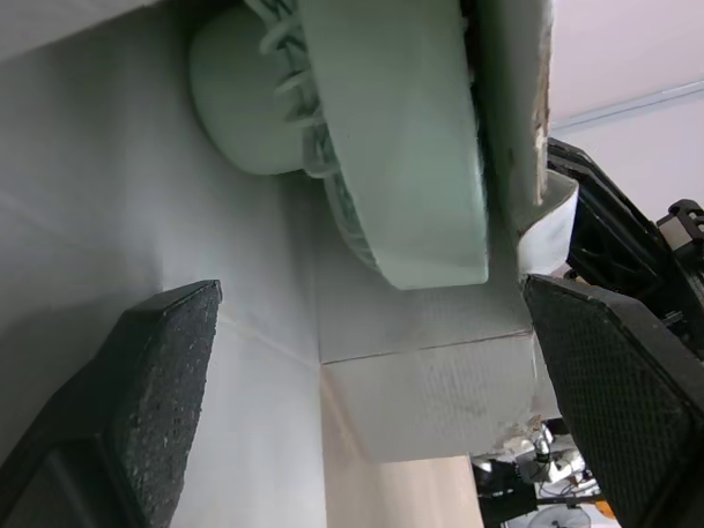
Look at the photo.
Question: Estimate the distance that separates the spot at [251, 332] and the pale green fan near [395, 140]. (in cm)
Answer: 7.9

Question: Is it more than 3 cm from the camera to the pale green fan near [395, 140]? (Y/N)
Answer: Y.

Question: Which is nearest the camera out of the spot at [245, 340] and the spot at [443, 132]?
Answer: spot at [443, 132]

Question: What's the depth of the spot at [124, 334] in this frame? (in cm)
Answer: 7.0

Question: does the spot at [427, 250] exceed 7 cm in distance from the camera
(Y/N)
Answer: Y.

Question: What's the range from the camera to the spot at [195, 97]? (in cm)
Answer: 12.1

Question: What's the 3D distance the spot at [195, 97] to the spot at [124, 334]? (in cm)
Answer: 7.5

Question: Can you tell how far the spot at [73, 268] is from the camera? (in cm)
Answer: 8.4

